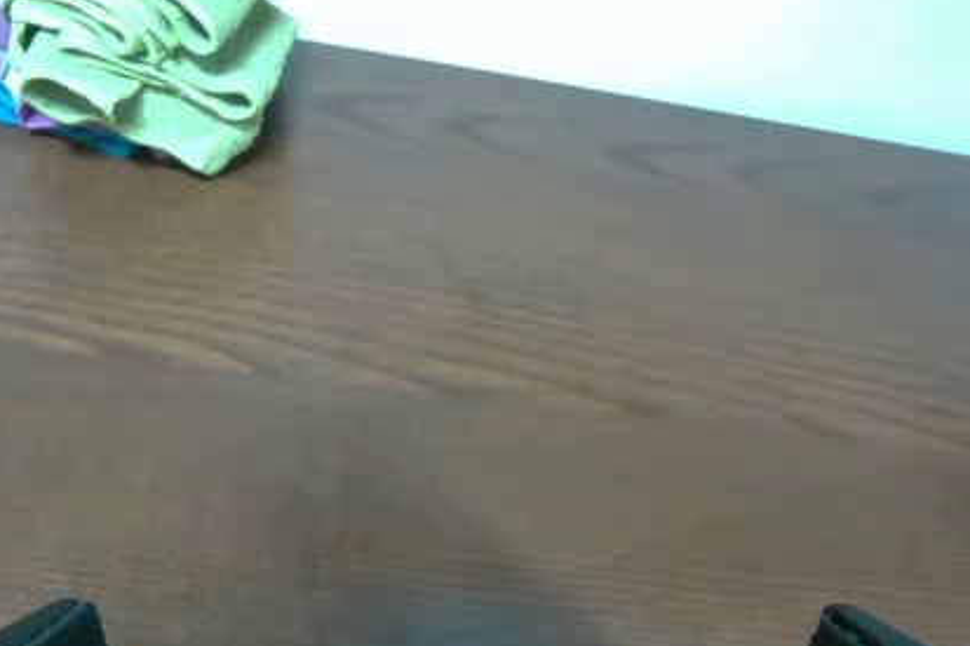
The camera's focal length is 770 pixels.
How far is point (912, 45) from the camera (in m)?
0.594
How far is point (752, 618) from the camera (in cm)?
27.3
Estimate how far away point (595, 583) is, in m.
0.272
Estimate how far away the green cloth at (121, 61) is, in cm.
39.2
